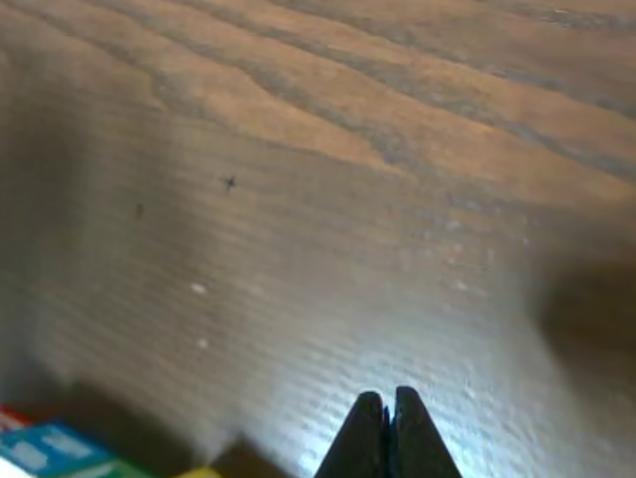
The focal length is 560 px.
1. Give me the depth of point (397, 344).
Roughly 15.3 cm.
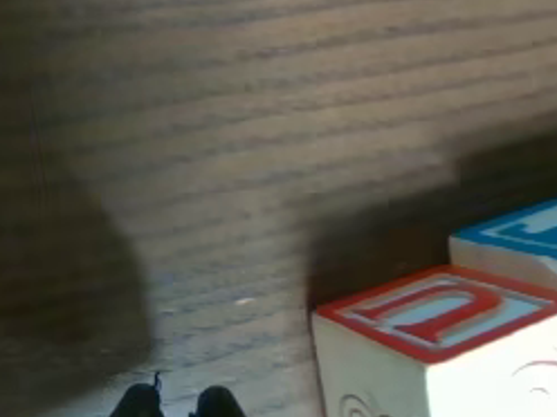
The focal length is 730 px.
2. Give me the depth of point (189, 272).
Roughly 11.1 cm.
